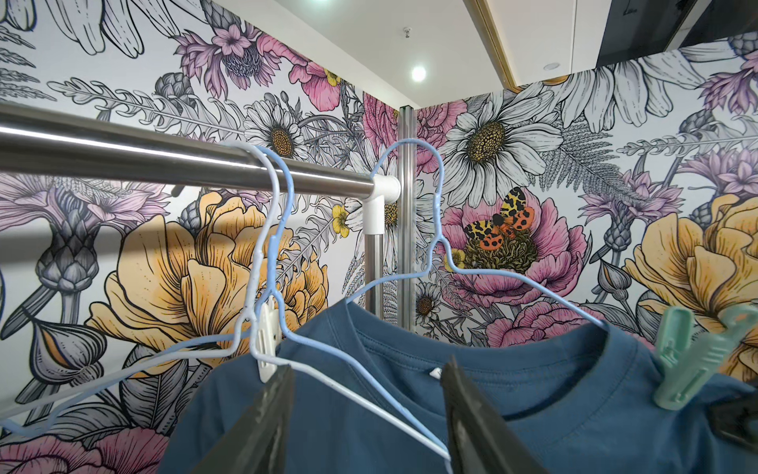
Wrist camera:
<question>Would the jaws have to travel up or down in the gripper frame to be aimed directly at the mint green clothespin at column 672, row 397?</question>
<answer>For pointing at the mint green clothespin at column 672, row 397, the required vertical shift in the end effector's frame is down.</answer>
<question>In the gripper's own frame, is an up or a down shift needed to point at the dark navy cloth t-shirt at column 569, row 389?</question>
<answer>In the tool frame, pointing straight at the dark navy cloth t-shirt at column 569, row 389 requires the gripper to move down.</answer>
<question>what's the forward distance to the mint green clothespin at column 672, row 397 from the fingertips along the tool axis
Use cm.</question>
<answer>The mint green clothespin at column 672, row 397 is 4.1 centimetres ahead.</answer>
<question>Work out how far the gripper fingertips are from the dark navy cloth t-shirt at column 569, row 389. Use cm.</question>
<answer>About 17.4 centimetres from the dark navy cloth t-shirt at column 569, row 389.</answer>
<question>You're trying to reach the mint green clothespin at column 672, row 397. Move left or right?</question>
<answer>From what I can see, right.</answer>
